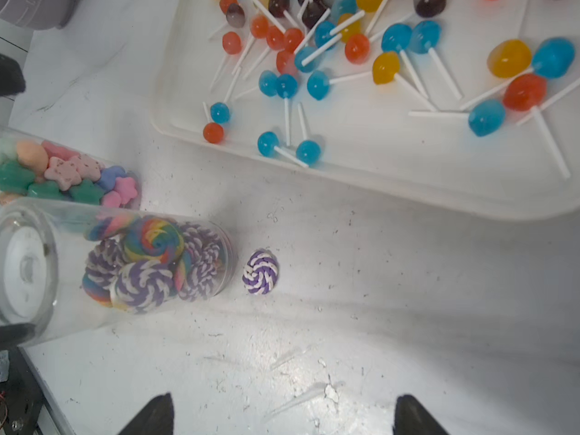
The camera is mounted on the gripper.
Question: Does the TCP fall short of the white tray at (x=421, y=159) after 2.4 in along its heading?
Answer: yep

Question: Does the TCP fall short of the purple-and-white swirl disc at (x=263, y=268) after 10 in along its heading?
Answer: nope

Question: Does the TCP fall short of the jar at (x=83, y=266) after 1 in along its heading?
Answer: yep

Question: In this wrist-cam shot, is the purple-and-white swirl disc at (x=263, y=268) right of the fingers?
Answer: nope

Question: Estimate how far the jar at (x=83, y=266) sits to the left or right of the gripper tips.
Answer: 3.3 in to the left to line up with the jar at (x=83, y=266).

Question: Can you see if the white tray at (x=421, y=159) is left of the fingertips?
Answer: nope

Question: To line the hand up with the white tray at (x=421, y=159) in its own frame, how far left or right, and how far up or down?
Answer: The sideways and vertical offset from the gripper's axis to the white tray at (x=421, y=159) is 2.8 in to the right and 2.0 in up.

